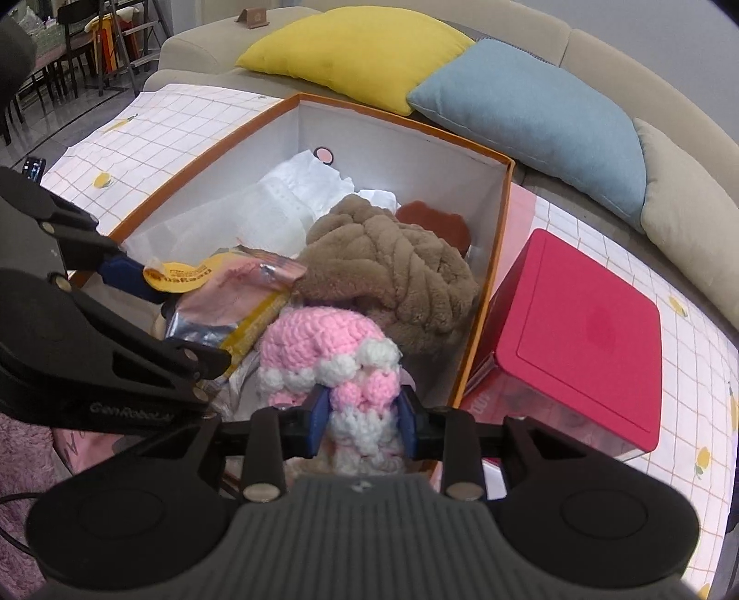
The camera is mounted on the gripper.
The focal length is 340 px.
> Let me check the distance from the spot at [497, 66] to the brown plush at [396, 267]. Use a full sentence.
The Euclidean distance from the spot at [497, 66] to the brown plush at [396, 267] measures 57 cm.
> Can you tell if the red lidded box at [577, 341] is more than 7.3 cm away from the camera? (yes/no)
Yes.
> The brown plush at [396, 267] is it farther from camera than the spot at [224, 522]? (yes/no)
Yes.
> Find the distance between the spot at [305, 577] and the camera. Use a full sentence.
Relative to the camera, the spot at [305, 577] sits at a depth of 4 cm.
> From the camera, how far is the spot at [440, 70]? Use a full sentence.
The spot at [440, 70] sits 47 cm from the camera.
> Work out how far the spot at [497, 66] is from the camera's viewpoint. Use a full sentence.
The distance from the camera to the spot at [497, 66] is 48 cm.
